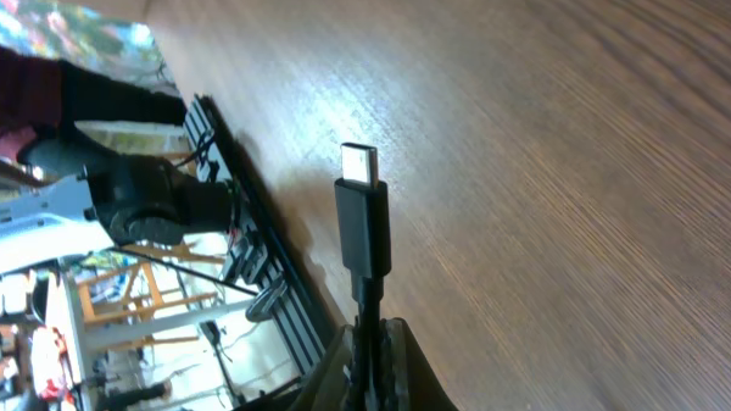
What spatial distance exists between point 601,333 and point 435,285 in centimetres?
11.6

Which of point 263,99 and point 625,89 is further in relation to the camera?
point 263,99

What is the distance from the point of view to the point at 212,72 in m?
0.574

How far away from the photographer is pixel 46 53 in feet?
6.924

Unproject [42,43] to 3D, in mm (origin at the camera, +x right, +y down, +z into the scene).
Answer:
(-1726, -865, 2083)

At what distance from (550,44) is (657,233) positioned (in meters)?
0.127

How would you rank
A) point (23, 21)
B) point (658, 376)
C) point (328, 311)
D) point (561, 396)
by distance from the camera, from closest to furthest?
1. point (658, 376)
2. point (561, 396)
3. point (328, 311)
4. point (23, 21)

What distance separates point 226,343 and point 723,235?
251.7cm

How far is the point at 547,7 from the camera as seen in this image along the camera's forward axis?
24.5 centimetres

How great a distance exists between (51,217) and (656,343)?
1.529 feet

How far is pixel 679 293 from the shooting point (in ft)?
0.669

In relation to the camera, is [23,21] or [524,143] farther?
[23,21]

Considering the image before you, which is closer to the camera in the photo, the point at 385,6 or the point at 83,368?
the point at 385,6

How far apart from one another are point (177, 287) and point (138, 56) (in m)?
1.557

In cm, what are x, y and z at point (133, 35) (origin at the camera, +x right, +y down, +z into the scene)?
(-136.8, -99.9, 230.2)

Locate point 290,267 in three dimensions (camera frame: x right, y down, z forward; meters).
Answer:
(-0.082, 0.068, 0.434)

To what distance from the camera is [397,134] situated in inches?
13.12

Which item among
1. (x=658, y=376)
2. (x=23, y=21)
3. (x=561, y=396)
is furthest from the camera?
(x=23, y=21)

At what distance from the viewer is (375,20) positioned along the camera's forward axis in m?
0.346

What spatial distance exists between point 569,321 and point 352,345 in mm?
210

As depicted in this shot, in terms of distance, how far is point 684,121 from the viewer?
0.656ft

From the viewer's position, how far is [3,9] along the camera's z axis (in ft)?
6.381

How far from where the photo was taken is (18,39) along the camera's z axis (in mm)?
2022
